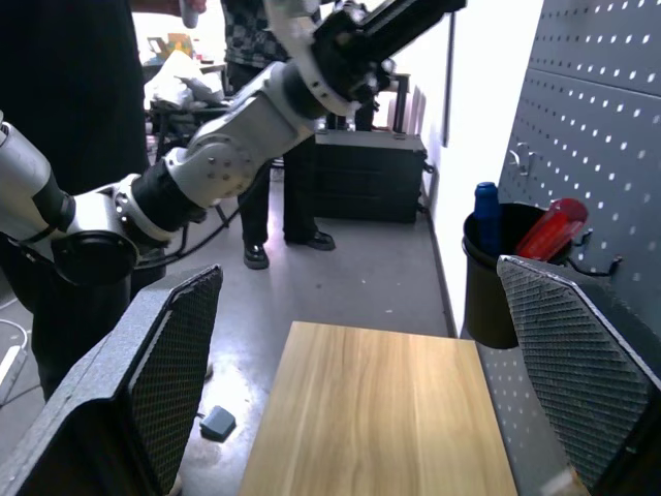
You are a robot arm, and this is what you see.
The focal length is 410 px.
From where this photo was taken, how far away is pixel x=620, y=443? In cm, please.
About 6.3 cm
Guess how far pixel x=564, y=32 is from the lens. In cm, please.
About 41.9 cm
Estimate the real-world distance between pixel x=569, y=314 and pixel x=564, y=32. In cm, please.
About 46.4 cm
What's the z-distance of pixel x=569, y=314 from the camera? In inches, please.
About 3.0 in
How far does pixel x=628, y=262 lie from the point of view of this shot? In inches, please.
About 11.6 in
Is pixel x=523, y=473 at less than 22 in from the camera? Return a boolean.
True
